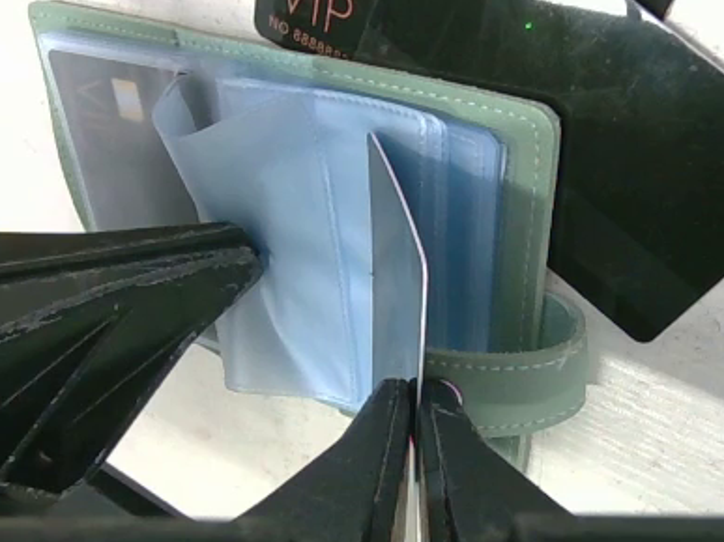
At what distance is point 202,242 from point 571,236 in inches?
3.70

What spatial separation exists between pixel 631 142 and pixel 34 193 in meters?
0.218

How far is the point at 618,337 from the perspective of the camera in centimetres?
15.0

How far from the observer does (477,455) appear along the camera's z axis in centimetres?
9.9

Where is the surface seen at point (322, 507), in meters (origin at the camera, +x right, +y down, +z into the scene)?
(-0.004, 0.026, 0.082)

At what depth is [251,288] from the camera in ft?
0.667

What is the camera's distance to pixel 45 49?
212mm

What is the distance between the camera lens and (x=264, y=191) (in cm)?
18.5

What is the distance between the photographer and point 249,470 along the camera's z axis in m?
0.275

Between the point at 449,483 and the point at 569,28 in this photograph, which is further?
the point at 569,28

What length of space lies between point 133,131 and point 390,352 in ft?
0.309

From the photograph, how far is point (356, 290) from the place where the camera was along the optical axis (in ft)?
0.602

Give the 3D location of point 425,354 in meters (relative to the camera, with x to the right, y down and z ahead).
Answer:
(0.013, 0.017, 0.146)

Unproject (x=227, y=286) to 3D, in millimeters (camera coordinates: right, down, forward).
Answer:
(-35, 4, 196)

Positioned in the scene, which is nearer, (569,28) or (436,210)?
(569,28)

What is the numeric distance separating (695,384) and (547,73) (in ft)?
0.226

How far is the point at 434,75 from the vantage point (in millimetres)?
148

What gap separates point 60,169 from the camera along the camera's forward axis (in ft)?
0.836

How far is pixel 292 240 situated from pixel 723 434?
0.110 m

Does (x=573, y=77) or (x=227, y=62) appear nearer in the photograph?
(x=573, y=77)

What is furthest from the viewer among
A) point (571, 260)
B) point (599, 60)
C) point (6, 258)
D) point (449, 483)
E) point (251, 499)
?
point (251, 499)

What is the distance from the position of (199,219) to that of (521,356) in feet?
0.338

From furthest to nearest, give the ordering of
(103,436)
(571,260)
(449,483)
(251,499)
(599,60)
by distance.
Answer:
(251,499) → (103,436) → (571,260) → (599,60) → (449,483)
